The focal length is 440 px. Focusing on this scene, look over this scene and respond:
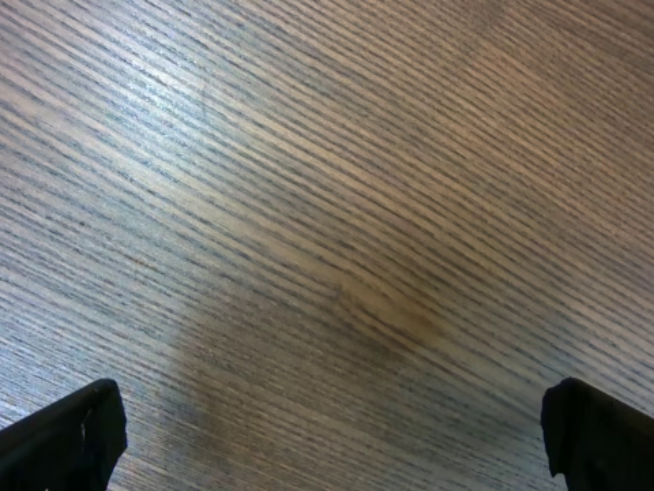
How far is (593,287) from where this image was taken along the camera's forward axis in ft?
0.41

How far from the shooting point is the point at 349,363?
0.12m

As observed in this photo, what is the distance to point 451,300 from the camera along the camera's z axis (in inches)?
4.85

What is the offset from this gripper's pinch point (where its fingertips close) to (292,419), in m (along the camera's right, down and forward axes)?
(-0.012, 0.014, 0.027)

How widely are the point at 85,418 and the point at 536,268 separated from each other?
0.12 m

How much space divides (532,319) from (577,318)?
14mm

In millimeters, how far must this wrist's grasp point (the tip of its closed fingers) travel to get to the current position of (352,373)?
28

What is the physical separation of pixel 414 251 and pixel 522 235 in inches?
1.24

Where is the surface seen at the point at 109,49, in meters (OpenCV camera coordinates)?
(-0.057, -0.052, 0.118)

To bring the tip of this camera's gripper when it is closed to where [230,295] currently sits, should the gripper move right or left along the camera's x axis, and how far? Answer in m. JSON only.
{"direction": "left", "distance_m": 0.028}

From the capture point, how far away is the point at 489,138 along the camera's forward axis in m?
0.12

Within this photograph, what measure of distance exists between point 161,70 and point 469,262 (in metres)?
0.10

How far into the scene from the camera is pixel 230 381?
12.1cm

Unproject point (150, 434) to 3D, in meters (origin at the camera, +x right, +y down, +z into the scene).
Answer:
(-0.048, 0.051, 0.120)

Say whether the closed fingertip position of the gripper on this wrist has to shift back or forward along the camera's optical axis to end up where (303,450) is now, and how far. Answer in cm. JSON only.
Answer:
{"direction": "forward", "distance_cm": 2.7}

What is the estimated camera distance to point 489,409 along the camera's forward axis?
12.4cm

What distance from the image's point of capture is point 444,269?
0.404 ft

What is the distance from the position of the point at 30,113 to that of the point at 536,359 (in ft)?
0.50

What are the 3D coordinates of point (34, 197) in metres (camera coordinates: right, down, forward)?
(-0.077, -0.013, 0.118)

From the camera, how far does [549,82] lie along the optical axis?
124 millimetres

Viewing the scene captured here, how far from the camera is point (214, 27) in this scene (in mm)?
120

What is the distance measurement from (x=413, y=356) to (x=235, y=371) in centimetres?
4.9
